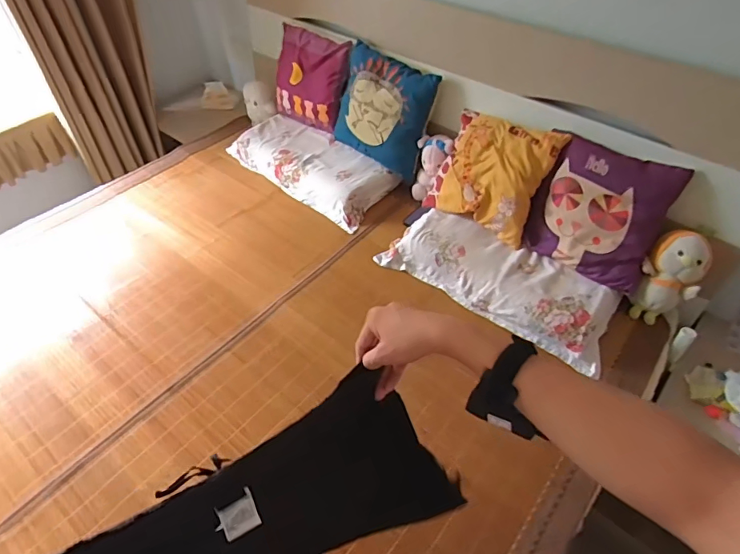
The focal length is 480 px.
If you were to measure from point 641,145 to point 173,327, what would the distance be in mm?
1321

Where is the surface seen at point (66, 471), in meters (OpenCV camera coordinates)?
(-0.652, 0.416, 1.019)

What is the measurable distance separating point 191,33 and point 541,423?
89.96 inches

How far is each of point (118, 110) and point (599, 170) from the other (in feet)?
6.038

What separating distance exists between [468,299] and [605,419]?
38.47 inches

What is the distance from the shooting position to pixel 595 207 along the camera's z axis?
1247 millimetres

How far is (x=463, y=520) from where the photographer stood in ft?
3.125

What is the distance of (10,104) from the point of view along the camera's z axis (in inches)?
81.68

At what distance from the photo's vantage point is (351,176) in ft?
5.231

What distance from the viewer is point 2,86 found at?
6.747 ft

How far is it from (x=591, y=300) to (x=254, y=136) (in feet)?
4.263

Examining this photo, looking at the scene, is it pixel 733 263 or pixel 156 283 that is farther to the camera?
pixel 156 283

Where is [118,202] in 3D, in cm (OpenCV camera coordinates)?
(-87.3, -26.0, 165.2)

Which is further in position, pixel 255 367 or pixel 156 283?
pixel 156 283

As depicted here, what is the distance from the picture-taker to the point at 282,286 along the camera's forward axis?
4.525 ft

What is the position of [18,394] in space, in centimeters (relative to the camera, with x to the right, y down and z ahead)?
(-83.5, 27.9, 113.0)

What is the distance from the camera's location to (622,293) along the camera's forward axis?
1268mm

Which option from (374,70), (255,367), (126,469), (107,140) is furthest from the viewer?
(107,140)

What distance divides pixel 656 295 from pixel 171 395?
4.002ft

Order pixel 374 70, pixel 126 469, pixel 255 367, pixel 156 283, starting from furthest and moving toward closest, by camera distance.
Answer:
pixel 374 70
pixel 156 283
pixel 255 367
pixel 126 469

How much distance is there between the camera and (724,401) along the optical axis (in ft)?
3.636

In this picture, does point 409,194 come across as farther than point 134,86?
No

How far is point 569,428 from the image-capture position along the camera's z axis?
38.6 cm
